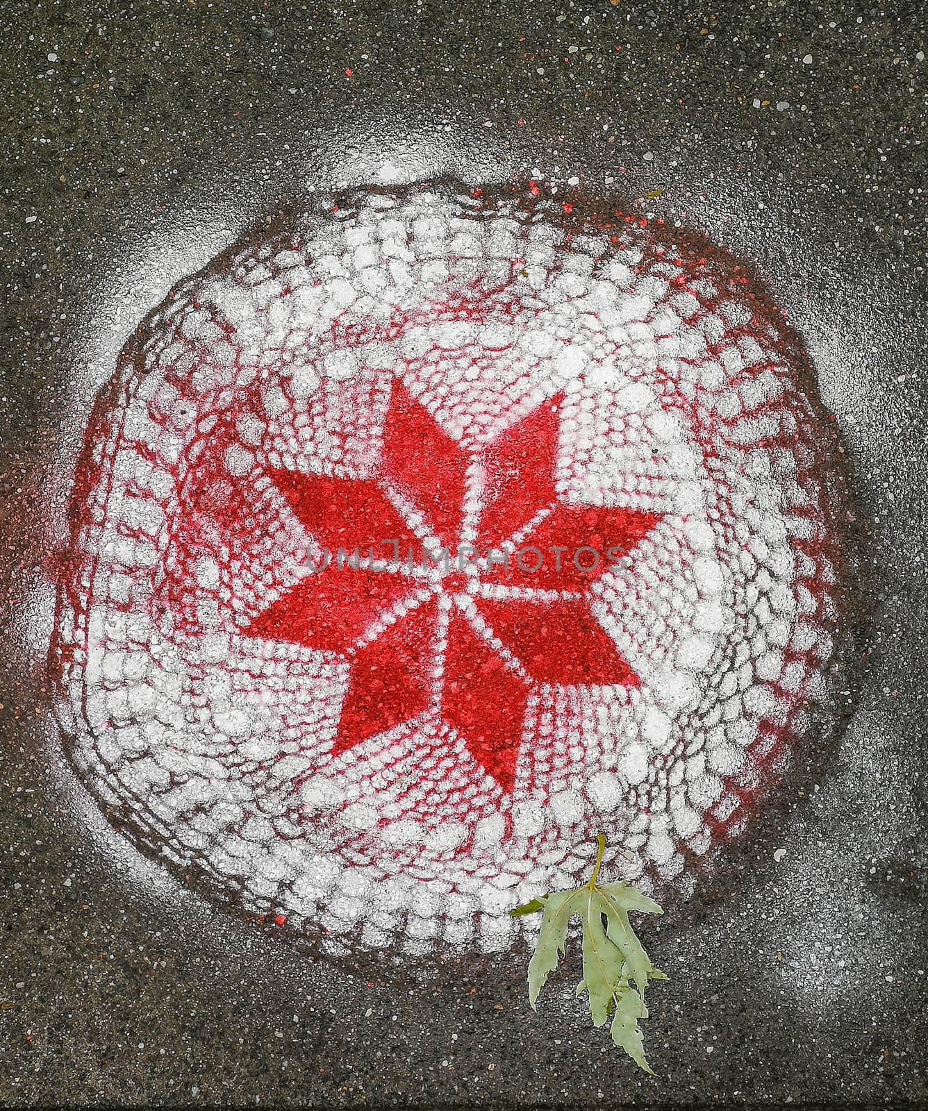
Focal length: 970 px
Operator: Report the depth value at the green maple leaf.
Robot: ~18.9 inches
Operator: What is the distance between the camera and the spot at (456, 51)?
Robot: ~21.1 inches
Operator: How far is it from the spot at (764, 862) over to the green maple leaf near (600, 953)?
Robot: ~4.6 inches
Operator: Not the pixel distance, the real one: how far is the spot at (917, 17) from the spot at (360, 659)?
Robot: ~18.5 inches
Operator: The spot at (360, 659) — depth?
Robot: ~20.2 inches
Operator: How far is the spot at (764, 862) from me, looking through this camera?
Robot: ~21.1 inches
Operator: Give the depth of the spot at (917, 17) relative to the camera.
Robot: ~21.2 inches
